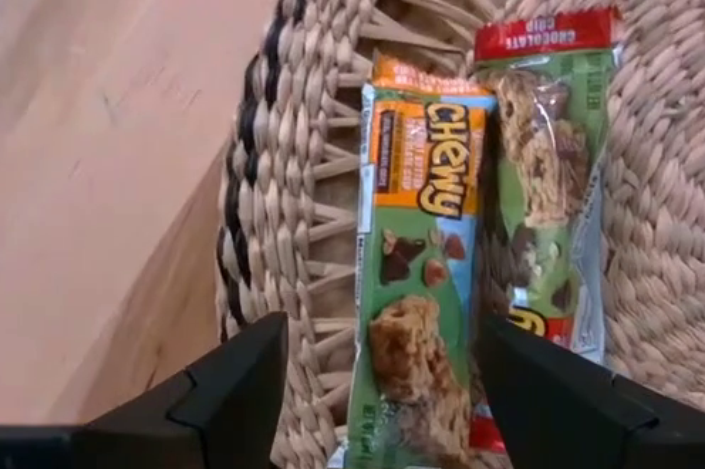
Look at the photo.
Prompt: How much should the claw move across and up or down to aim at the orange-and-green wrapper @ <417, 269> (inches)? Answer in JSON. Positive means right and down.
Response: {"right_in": 0.3, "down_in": -0.4}

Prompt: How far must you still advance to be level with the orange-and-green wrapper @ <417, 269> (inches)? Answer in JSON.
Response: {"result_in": 0.9}

